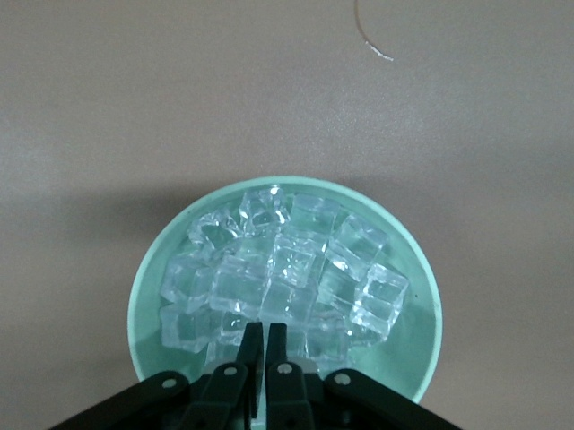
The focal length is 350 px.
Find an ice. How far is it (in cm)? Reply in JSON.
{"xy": [357, 242], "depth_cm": 16.3}
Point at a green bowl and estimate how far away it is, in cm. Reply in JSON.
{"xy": [401, 363], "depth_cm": 16.0}
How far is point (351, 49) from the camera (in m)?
0.181
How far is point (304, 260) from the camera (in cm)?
16.2
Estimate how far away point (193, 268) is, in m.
0.162
